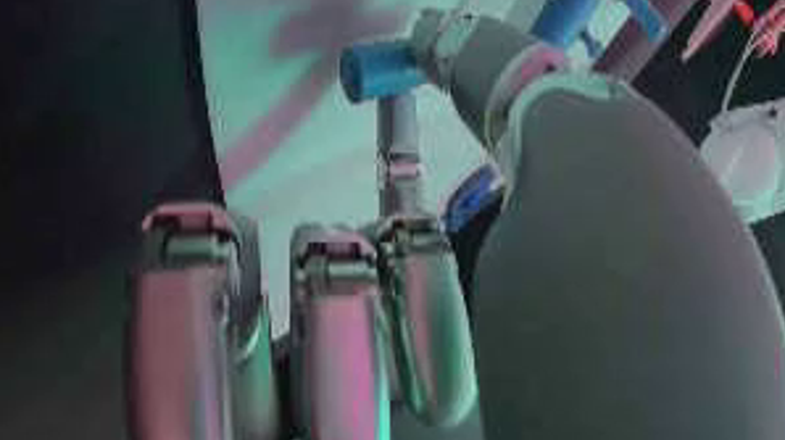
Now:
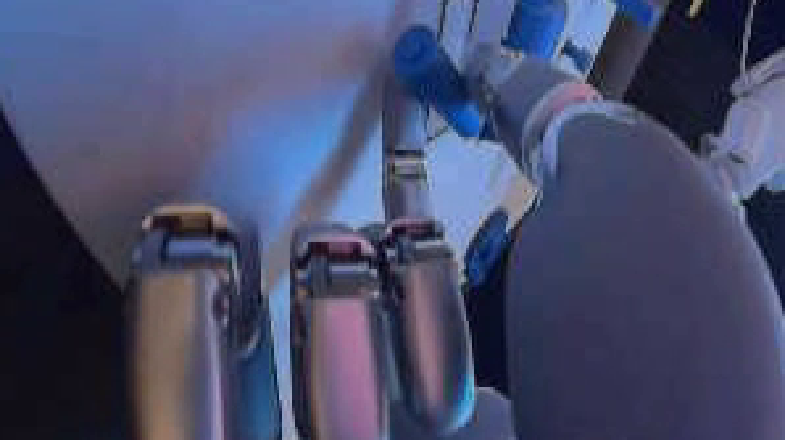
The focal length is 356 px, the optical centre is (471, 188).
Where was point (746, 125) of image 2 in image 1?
[719, 154]
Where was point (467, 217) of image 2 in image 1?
[464, 158]
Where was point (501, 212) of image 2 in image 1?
[489, 168]
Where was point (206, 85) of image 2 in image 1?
out of view
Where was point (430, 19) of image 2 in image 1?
out of view
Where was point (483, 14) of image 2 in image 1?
out of view
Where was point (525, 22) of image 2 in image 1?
out of view
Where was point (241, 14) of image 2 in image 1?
out of view
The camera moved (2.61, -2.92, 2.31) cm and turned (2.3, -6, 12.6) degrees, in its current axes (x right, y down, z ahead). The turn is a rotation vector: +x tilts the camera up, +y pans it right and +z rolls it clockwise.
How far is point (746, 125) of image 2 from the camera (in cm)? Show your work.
Same point in image 1: (719, 154)
Lens distortion: too large to triangulate
Depth by eye: about 30.1 cm
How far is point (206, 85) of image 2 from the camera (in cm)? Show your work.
Same point in image 1: out of view, so can't triangulate
Depth by eye: about 7.4 cm
